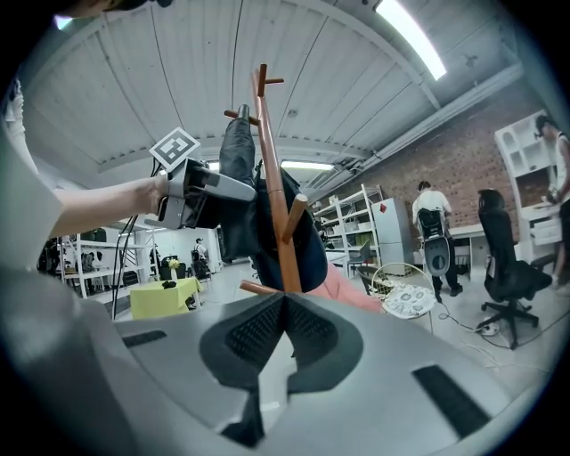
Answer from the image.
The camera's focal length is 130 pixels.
<question>how much further back is the point at (359, 213) compared to the point at (369, 275)
Answer in feet. Tell me briefly.</question>
<answer>Around 5.0 feet, I think.</answer>
<question>What depth would a depth sensor at the camera report for the point at (190, 294) in feet? Tell me briefly.</question>
<answer>Somewhere near 4.4 feet.</answer>
<question>Depth-wise, which is further back, the point at (183, 269) or the point at (367, 183)? Tell me briefly.</question>
<answer>Farther: the point at (367, 183)</answer>
<question>From the camera, how far is the point at (373, 255) in feet? Tell me briefly.</question>
<answer>Approximately 7.9 feet.</answer>
<question>Estimate the camera's range to the point at (191, 196). Answer in feet. Answer in a sentence.</question>
<answer>It's 0.6 feet away.</answer>
